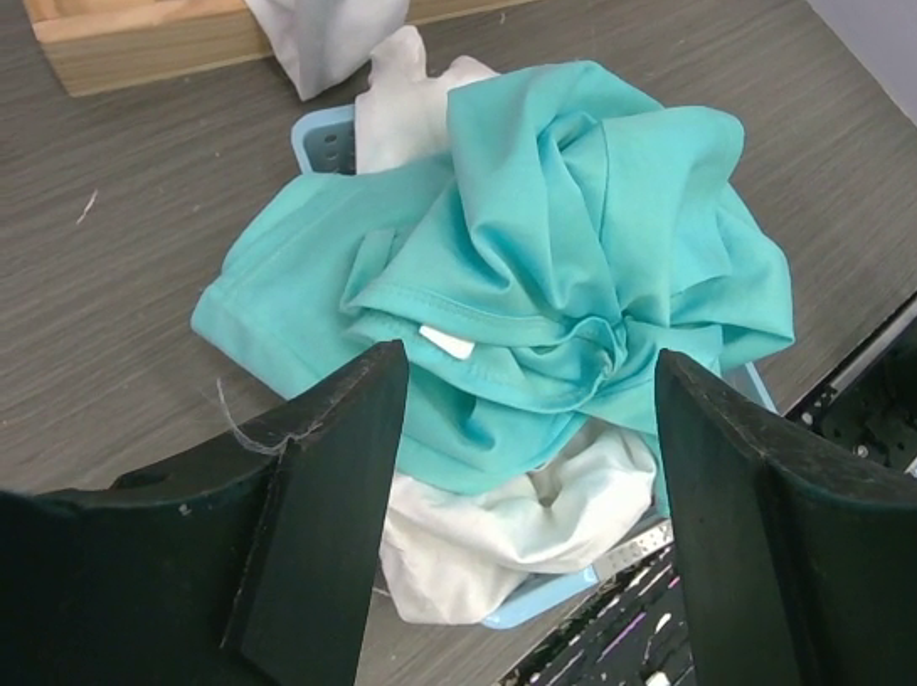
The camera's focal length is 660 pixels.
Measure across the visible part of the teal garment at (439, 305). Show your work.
Physical size: about 28.2 cm
Edge pixels: (248, 369), (743, 206)
Size in pixels = sqrt((743 - 248)^2 + (369 - 206)^2) = 521 px
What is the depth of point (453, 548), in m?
0.303
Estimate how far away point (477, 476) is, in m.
0.297
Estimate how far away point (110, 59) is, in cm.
41.4
